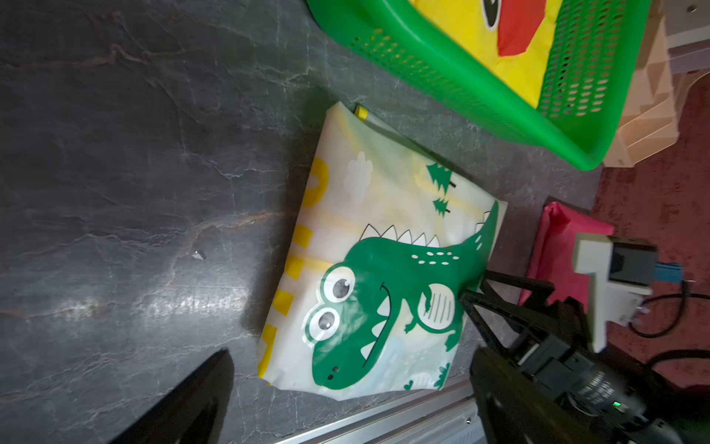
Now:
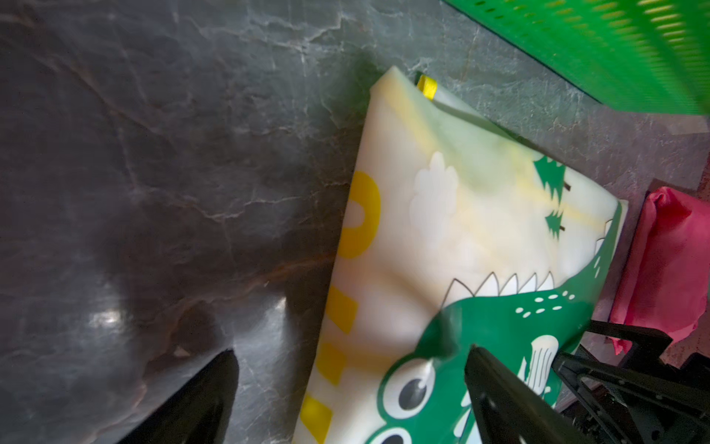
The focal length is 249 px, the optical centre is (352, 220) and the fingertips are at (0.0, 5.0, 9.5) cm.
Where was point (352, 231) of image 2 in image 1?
[311, 191]
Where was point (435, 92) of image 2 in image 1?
[367, 116]
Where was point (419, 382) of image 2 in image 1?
[345, 281]
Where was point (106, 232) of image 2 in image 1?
[166, 175]
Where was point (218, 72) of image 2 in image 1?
[236, 93]
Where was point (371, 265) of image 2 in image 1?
[321, 210]
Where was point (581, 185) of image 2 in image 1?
[464, 185]
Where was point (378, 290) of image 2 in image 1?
[324, 224]
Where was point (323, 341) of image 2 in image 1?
[289, 256]
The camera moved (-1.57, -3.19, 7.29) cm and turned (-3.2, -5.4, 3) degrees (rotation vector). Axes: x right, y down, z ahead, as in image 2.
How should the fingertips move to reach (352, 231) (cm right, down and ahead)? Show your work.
In image 1: (311, 191)
Lens distortion: small
Corrected for the turn = (311, 191) rotated by (3.2, 5.4, -3) degrees = (333, 179)
Disparity in y = 179 - 231 = -52 px
Pixels from centre = 179 - 220 = -41 px
Depth = (focal length * move down - pixels from centre * move ahead) / disparity = (249 * (-3.19) - (-41) * 7.29) / (-52) = (-794.31 - (-298.89)) / (-52) = -495.42 / (-52) = 9.5 cm
Right of the camera = (x - centre x) * depth / focal length = (352 - 352) * 9.5 / 249 = 0.0 cm
Down from the camera = (y - centre y) * depth / focal length = (231 - 220) * 9.5 / 249 = 0.4 cm
From the fingertips = (right, down, depth) - fingertips = (0.0, 0.4, 9.5) - (0.0, 5.0, 9.5) = (0.0, -4.6, 0.0) cm
Between the fingers? no
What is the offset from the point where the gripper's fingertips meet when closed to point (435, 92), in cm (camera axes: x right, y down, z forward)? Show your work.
In image 1: (367, 116)
Lens distortion: small
Corrected for the turn = (367, 116) rotated by (3.2, 5.4, -3) degrees = (385, 97)
Disparity in x = 385 - 435 = -50 px
Pixels from centre = 385 - 352 = 33 px
Depth = (focal length * move right - pixels from centre * move ahead) / disparity = (249 * (-1.57) - 33 * 7.29) / (-50) = (-390.93 - 240.57) / (-50) = -631.5 / (-50) = 12.6 cm
Right of the camera: about 4.2 cm
Down from the camera: about -6.1 cm
From the fingertips = (right, down, depth) - fingertips = (4.2, -6.1, 12.6) - (0.0, 5.0, 9.5) = (4.2, -11.1, 3.1) cm
Between the fingers? no
